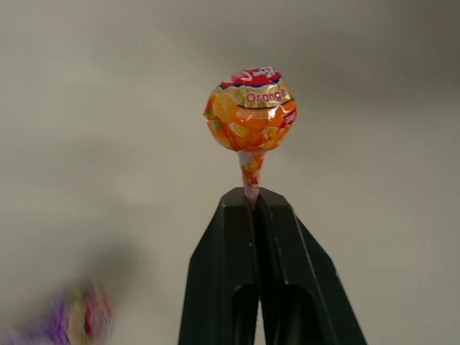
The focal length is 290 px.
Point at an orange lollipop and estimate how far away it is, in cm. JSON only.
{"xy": [251, 111], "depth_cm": 8.0}
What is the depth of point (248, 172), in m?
0.09
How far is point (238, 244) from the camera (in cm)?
6.5
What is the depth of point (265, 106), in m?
0.08
